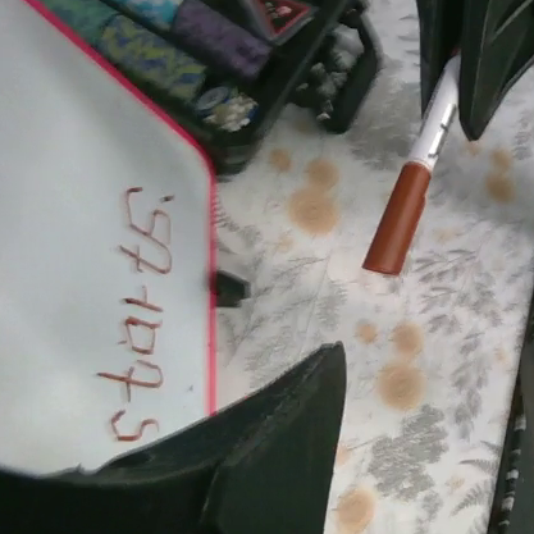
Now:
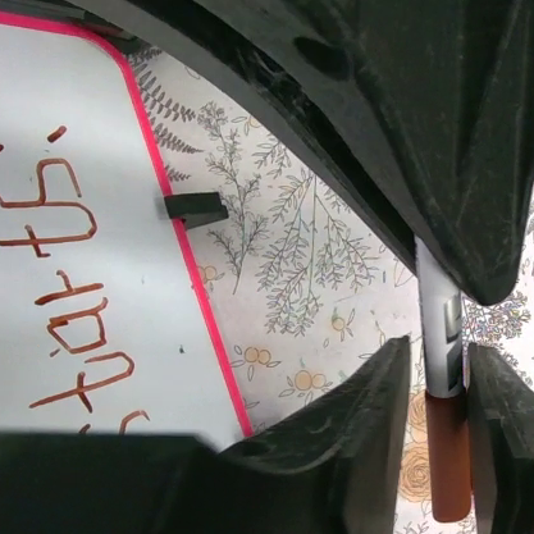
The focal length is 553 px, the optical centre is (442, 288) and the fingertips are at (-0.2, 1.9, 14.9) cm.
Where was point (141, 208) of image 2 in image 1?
[195, 272]
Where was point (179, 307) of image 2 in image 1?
[197, 355]
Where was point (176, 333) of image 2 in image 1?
[191, 373]
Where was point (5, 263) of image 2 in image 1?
[118, 263]
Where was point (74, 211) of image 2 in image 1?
[163, 251]
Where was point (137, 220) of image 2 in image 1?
[191, 280]
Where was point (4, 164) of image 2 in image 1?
[138, 200]
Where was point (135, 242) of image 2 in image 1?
[186, 294]
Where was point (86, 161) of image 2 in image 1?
[176, 226]
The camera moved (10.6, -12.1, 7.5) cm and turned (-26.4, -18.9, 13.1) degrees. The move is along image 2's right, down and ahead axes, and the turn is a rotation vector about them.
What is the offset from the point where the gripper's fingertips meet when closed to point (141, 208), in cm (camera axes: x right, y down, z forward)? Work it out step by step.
Match in image 1: (195, 272)
Lens distortion: small
Without the rotation = (195, 272) rotated by (26.4, 18.9, -13.1) degrees = (352, 48)
Disparity in x = 352 - 141 = 211 px
Pixels from centre = 352 - 442 = -90 px
Depth = (focal length * move right - pixels from centre * move ahead) / disparity = (553 * 10.6 - (-90) * 7.5) / 211 = (5861.8 - (-675)) / 211 = 6536.8 / 211 = 31.0 cm
Right of the camera: about -17.0 cm
Down from the camera: about -4.6 cm
From the fingertips = (right, down, depth) - fingertips = (-17.0, -4.6, 31.0) - (-0.2, 1.9, 14.9) = (-16.8, -6.5, 16.1) cm
Between the fingers? no
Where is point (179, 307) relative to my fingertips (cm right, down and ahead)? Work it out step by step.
Match in image 1: (197, 355)
Lens distortion: small
Without the rotation = (197, 355) rotated by (26.4, 18.9, -13.1) degrees = (382, 130)
Disparity in x = 382 - 179 = 203 px
Pixels from centre = 382 - 442 = -60 px
Depth = (focal length * move right - pixels from centre * move ahead) / disparity = (553 * 10.6 - (-60) * 7.5) / 203 = (5861.8 - (-450)) / 203 = 6311.8 / 203 = 31.1 cm
Right of the camera = (x - centre x) * depth / focal length = (179 - 442) * 31.1 / 553 = -14.8 cm
Down from the camera = (y - centre y) * depth / focal length = (307 - 288) * 31.1 / 553 = 1.1 cm
From the fingertips = (right, down, depth) - fingertips = (-14.8, 1.1, 31.1) - (-0.2, 1.9, 14.9) = (-14.6, -0.8, 16.2) cm
Between the fingers? no
